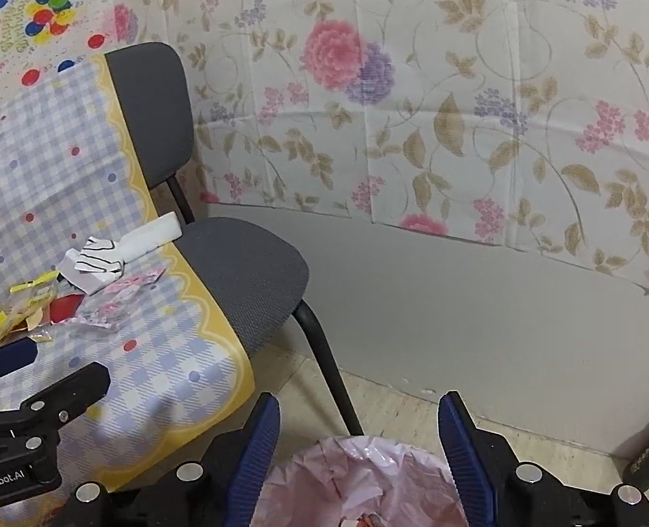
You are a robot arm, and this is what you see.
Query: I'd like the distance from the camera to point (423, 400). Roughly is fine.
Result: 74 centimeters.
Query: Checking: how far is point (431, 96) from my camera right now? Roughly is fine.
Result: 43 centimeters.
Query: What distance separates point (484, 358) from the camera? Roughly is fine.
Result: 59 centimeters.
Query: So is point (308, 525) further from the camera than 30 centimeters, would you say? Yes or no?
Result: Yes.
